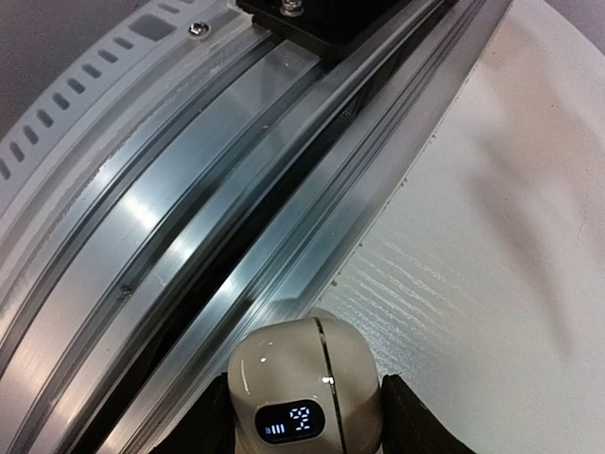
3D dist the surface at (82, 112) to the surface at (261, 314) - 0.125m.
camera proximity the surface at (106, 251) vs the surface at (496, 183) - The surface at (106, 251).
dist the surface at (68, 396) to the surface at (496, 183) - 0.208m.
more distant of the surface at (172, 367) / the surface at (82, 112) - The surface at (82, 112).
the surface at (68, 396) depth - 0.091m.
